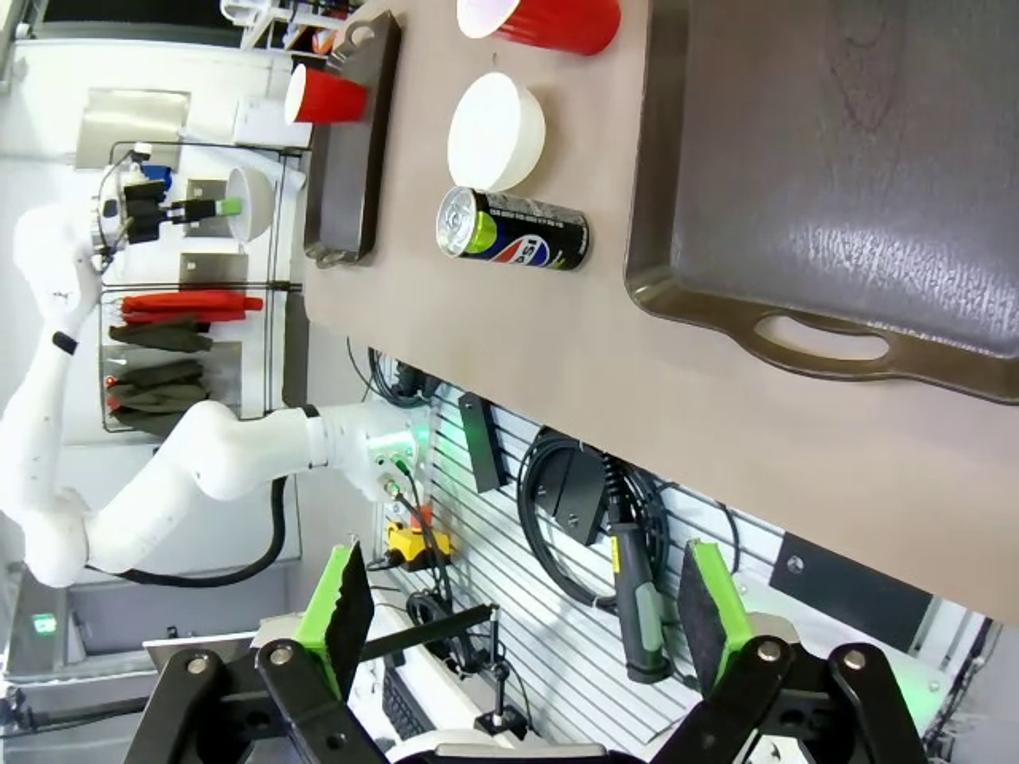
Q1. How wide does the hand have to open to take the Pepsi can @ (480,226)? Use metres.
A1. 0.049 metres

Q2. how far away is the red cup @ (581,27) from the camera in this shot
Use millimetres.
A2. 390 millimetres

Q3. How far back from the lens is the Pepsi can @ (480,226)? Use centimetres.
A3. 38.8 centimetres

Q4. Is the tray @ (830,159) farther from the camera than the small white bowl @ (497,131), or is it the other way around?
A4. the small white bowl

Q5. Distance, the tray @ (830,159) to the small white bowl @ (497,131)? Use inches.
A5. 11.0 inches

